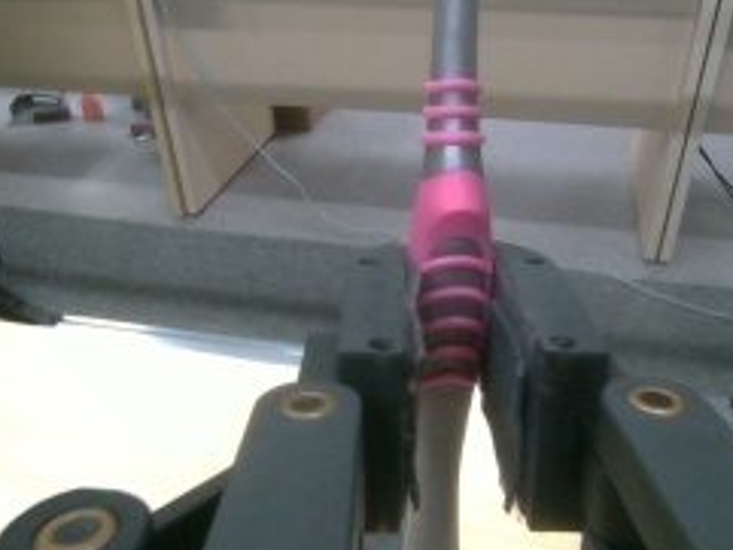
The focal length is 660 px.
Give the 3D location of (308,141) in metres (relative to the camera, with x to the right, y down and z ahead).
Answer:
(-0.186, -0.436, 2.148)

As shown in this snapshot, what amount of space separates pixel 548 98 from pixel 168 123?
89.9 cm

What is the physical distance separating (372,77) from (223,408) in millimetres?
1213

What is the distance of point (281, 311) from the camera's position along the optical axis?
4.782ft

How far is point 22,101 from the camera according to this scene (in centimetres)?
246.9

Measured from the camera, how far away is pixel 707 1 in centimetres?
118.3

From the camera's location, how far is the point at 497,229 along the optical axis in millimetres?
1689

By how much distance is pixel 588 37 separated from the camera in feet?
4.209

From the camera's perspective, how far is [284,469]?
6.1 centimetres

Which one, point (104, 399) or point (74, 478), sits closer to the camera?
point (74, 478)

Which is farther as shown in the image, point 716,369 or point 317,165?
point 317,165

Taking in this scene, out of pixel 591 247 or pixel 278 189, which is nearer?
pixel 591 247

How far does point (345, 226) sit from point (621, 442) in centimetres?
166.0

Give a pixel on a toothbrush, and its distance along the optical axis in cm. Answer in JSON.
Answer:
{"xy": [451, 120], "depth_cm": 10.0}

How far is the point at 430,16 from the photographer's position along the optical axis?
1.332 metres

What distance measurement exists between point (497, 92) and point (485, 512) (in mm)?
1236

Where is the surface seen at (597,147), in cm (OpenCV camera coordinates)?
(73.3, -40.5, 206.1)

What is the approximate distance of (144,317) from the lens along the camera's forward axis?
1460 millimetres
